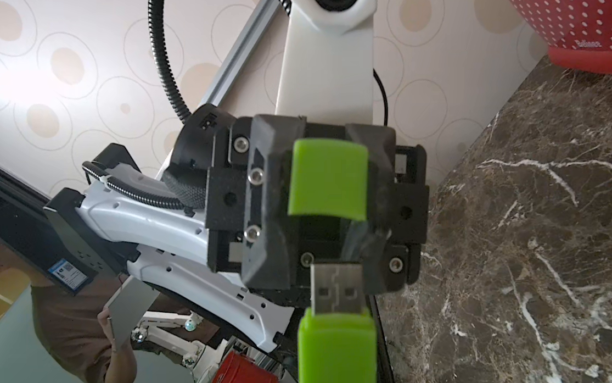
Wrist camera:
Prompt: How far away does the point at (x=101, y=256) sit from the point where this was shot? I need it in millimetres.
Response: Roughly 386 millimetres.

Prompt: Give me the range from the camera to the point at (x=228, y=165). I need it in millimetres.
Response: That's 180 millimetres.

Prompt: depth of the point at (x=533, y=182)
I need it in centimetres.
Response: It's about 44 centimetres away.

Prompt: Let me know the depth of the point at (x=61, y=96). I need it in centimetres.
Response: The depth is 74 centimetres.

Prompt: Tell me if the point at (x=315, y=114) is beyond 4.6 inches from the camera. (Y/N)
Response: Y.

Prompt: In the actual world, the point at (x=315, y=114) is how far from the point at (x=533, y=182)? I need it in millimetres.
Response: Roughly 383 millimetres in a straight line.

